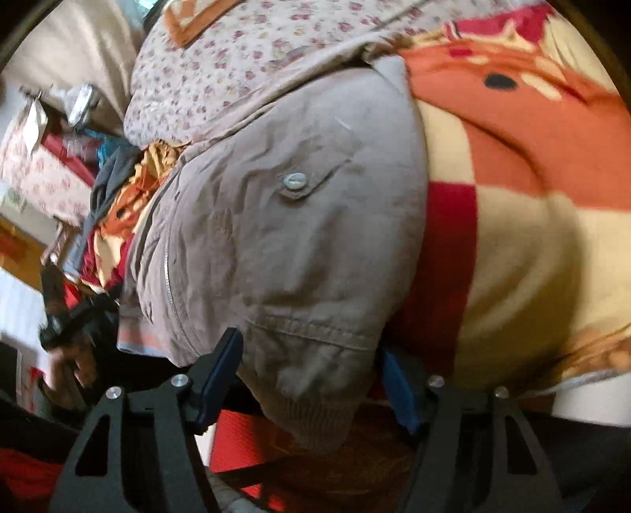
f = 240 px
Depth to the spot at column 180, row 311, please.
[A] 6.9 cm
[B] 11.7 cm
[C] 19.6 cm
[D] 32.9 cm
[C]
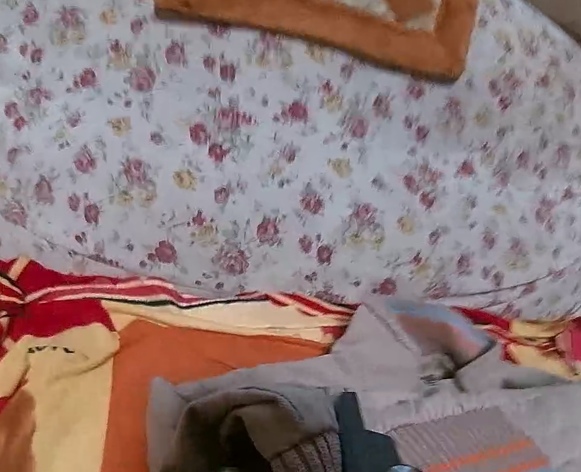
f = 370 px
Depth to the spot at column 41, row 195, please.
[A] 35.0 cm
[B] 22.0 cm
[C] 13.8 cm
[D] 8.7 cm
[A]
